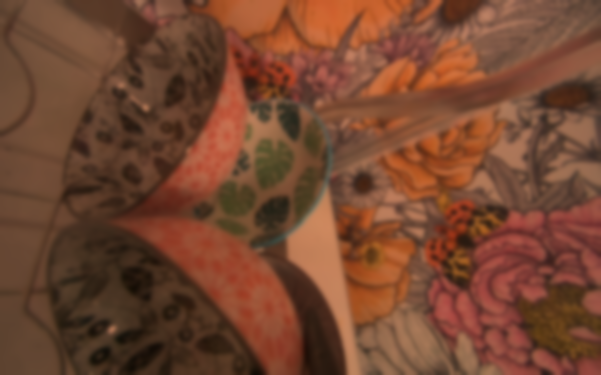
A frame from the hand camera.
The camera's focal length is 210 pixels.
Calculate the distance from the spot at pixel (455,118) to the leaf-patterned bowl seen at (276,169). Roughly 43.8 cm.
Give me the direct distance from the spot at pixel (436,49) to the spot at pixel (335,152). About 28.4 cm, straight-line.
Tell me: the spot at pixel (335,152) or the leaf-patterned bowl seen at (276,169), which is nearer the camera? Should be the leaf-patterned bowl seen at (276,169).
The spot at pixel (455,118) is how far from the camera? I'd estimate 43.7 cm.
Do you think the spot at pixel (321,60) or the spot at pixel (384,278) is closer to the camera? The spot at pixel (321,60) is in front.
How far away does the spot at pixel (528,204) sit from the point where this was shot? About 36.1 cm from the camera.
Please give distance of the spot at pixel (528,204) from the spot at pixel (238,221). Approximately 48.5 cm.
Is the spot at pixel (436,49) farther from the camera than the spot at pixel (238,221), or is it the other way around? The spot at pixel (436,49) is the farther one.
